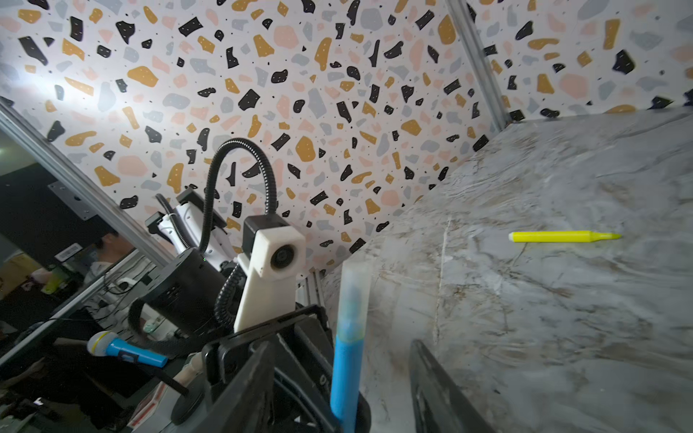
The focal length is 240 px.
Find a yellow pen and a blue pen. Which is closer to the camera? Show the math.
Yellow pen: at (583, 235), depth ≈ 33.3 cm
Blue pen: at (354, 291), depth ≈ 11.9 cm
Depths: 11.9 < 33.3
Closer to the camera: blue pen
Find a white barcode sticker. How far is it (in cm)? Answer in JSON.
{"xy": [73, 248], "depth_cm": 66.0}
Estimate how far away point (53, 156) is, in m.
0.560
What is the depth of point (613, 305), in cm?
26.8
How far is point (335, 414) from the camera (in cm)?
13.1
